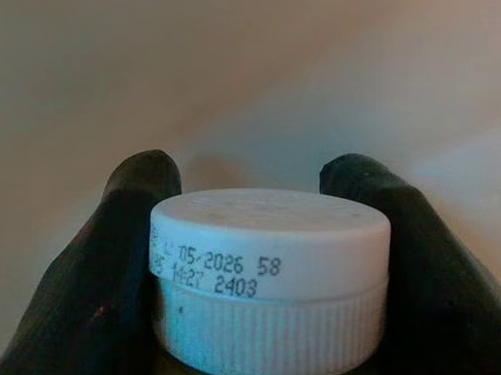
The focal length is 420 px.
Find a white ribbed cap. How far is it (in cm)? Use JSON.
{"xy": [270, 277], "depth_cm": 5.5}
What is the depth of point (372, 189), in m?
0.08
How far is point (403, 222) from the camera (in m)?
0.07
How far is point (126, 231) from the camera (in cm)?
6.4
